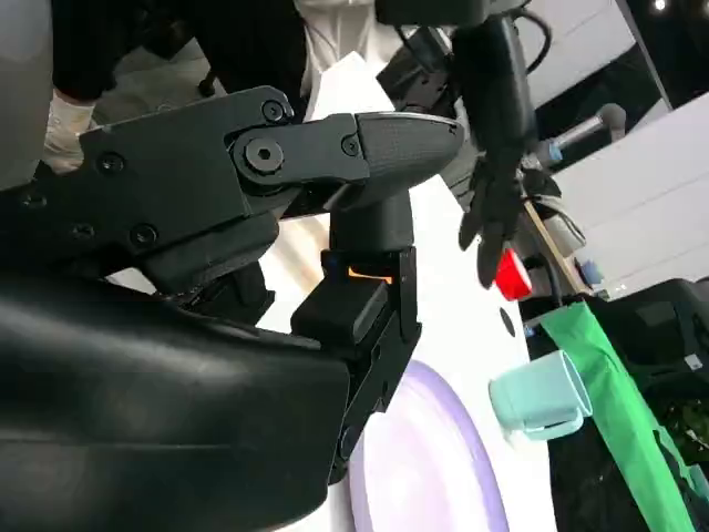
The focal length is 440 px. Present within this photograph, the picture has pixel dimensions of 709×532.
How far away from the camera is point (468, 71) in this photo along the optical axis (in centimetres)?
25.6

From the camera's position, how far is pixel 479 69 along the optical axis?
0.829 ft

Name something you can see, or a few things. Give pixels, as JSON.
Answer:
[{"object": "cup", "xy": [537, 395]}]
